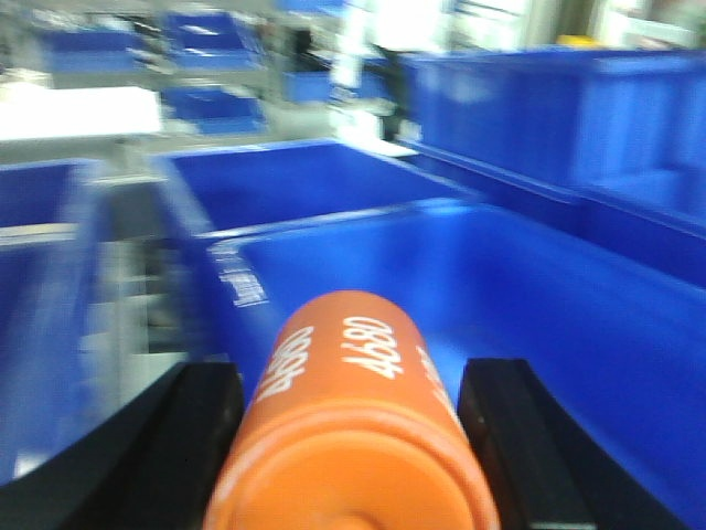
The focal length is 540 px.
1. Length of the straight line joining the orange cylinder located at (346, 441) and the point at (621, 415)? Measure in m.
0.485
2. If you stretched a string from the point at (32, 351) straight to the point at (321, 486), how long would it be? Measure in m.
0.321
3. Compute the depth of the orange cylinder located at (346, 441) in camera coordinates. Measure in m.
0.090
4. Which one's further back, the point at (35, 356) or the point at (533, 336)?
point at (533, 336)
5. Looking from the camera, how much further away is the point at (32, 351) than the point at (498, 463)? Measure in m.
0.259
6. Check: the point at (290, 204) nearer than 0.5 m to camera? Write 1 for yes and 0 for no.
0
7. Is the point at (621, 415) more remote from the camera than the point at (321, 486)? Write 1 for yes and 0 for no.
1
